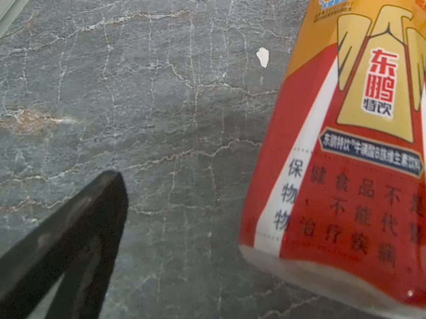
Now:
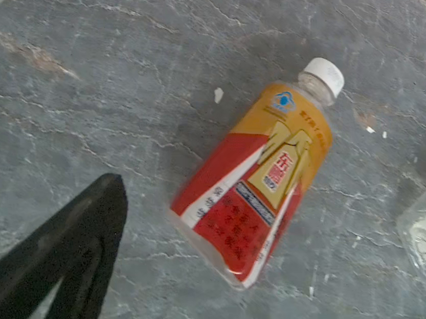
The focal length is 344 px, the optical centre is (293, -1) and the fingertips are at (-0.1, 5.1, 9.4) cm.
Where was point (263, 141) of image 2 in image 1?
[333, 54]
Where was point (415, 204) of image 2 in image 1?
out of view
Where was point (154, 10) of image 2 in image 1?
[145, 4]
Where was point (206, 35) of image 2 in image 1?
out of view
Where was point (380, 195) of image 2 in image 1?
out of view
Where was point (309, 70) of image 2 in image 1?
out of view
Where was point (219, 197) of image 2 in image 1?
[302, 175]
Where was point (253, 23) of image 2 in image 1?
out of view
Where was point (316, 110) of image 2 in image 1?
out of view
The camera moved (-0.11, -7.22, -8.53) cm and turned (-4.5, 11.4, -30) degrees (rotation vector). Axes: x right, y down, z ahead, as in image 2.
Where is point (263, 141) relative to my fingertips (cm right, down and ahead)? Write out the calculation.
Same point in image 1: (333, 54)
Lens distortion: small
Corrected for the turn = (333, 54) rotated by (4.5, -11.4, 30) degrees = (242, 23)
Parallax in y = 23 − 141 = -118 px
Pixels from centre = 23 − (-1) = 24 px
Depth = (focal length × move down − pixels from centre × move ahead) ÷ parallax = (344 × (-7.22) − 24 × (-8.53)) ÷ (-118) = (-2483.68 − (-204.72)) ÷ (-118) = -2278.96 ÷ (-118) = 19.3 cm
Right of the camera ≈ -1.7 cm
Down from the camera ≈ 7.5 cm
Offset = (right, down, depth) − fingertips = (-1.7, 7.5, 19.3) − (-0.1, 5.1, 9.4) = (-1.6, 2.4, 9.9) cm
If I closed now, would that point be between the fingertips? no
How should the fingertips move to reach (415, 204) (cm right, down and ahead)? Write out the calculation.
Same point in image 1: out of view, so can't triangulate
Estimated depth ≈ 26.3 cm
Right of the camera ≈ 9.3 cm
Down from the camera ≈ 14.8 cm
Offset = (right, down, depth) − fingertips = (9.3, 14.8, 26.3) − (-0.1, 5.1, 9.4) = (9.4, 9.7, 16.9) cm
If I closed now, would that point be between the fingertips? no
